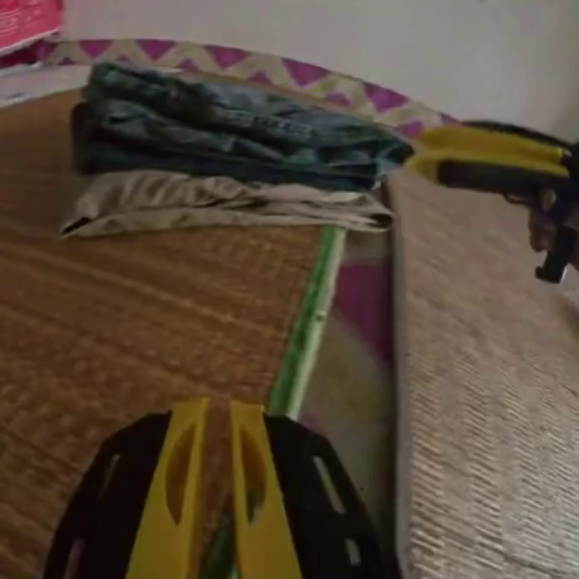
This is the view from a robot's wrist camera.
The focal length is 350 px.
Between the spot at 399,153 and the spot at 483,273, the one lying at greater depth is the spot at 483,273.
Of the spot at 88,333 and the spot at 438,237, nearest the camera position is the spot at 88,333.
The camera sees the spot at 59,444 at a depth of 16.8 cm.
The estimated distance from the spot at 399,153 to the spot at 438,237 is 20.6 cm.
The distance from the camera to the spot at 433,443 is 27.2 cm.
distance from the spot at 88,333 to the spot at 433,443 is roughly 29.5 cm
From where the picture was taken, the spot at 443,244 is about 64.3 cm away.
